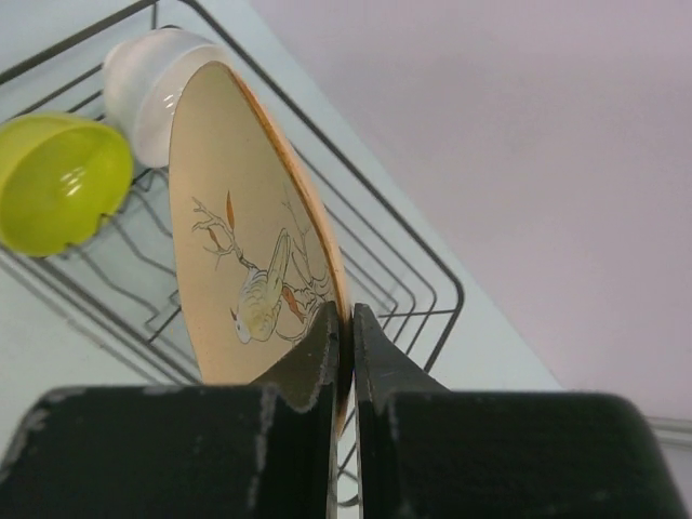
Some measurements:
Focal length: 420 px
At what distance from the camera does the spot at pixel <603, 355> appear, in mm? About 571 mm.
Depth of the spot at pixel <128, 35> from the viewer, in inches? About 17.3 in.
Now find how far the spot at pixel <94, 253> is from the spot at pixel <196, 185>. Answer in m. About 0.233 m.
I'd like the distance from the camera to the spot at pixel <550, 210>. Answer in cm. About 46.5 cm.
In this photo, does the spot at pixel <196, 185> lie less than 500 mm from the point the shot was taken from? Yes.
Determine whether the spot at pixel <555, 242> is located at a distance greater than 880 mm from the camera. No.
